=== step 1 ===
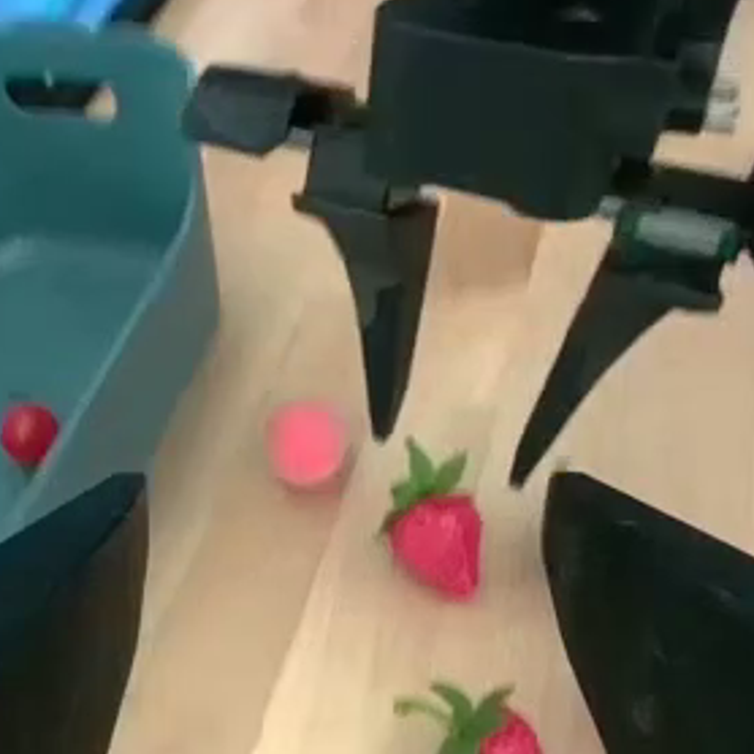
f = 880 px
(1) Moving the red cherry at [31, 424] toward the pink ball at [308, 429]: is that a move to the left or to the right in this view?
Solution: right
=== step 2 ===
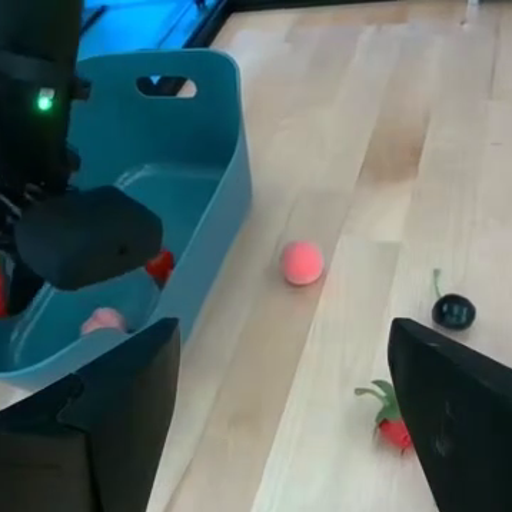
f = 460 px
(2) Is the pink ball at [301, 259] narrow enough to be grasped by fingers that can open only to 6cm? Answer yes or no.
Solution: yes
